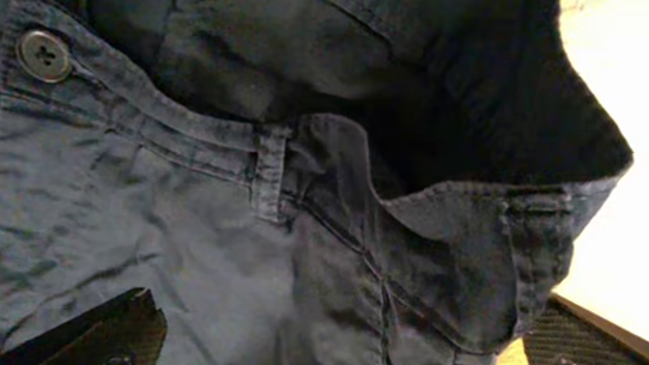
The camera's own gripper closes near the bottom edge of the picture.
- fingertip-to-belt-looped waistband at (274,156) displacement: Left by 2.8 centimetres; up by 2.7 centimetres; forward by 8.1 centimetres.
